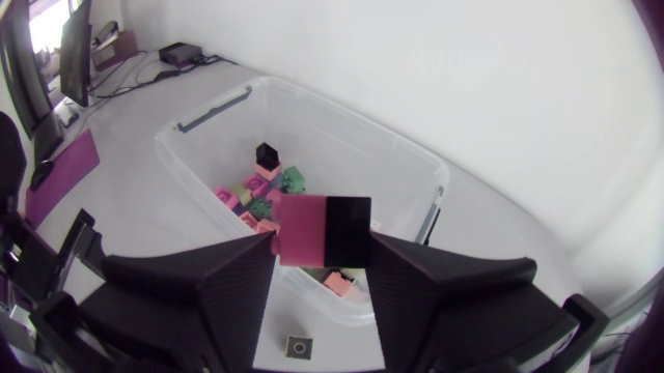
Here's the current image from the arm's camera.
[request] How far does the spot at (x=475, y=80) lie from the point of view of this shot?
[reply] It's 37.7 centimeters away.
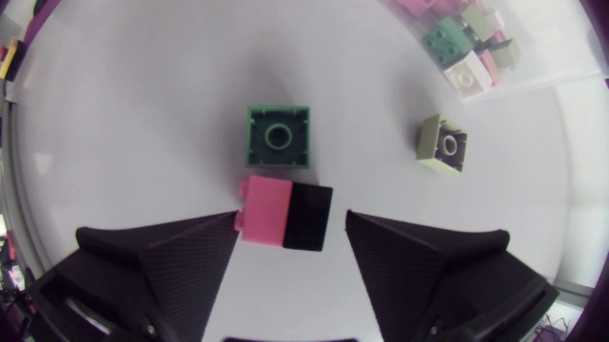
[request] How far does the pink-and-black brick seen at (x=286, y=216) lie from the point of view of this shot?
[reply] It's 9.7 centimeters away.
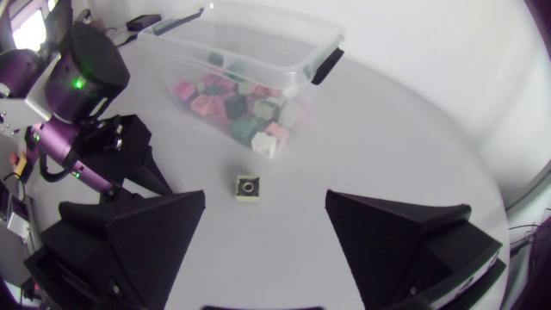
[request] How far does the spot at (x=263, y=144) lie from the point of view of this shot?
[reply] It's 28.8 centimeters away.
